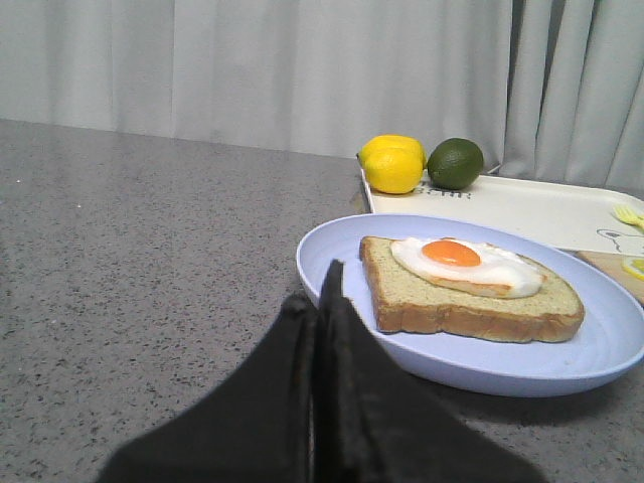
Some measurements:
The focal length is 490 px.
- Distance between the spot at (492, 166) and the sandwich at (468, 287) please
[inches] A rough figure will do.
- 21 inches
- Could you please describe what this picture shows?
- A slice of bread topped with a fried egg sits on a pale plate on a speckled dark surface, with a dark gripper in the foreground and a white tray or board, a yellow item and a dark green item behind.
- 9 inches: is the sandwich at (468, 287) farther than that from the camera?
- yes
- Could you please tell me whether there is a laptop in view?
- No, there is no laptop in view.
